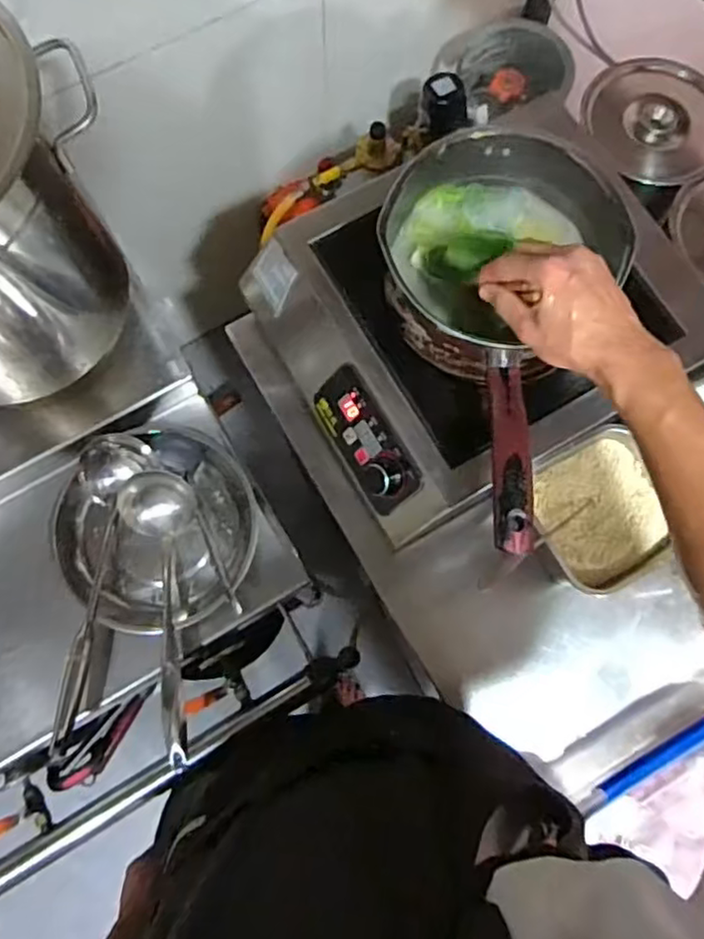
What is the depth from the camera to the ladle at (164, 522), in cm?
77.9
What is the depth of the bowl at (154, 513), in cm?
81.3
